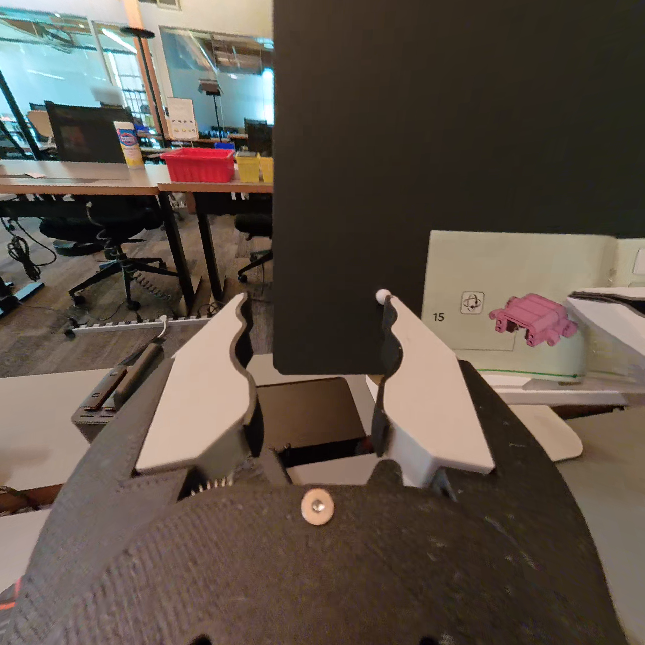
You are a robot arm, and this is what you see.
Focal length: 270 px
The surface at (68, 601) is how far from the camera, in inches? 1.7 in
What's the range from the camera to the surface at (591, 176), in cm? 17.3 cm
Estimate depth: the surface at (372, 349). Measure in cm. 19.5 cm
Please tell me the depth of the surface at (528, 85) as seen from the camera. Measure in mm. 161 mm
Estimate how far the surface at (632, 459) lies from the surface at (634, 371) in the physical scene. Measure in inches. 8.1 in
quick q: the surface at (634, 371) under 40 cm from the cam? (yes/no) Yes
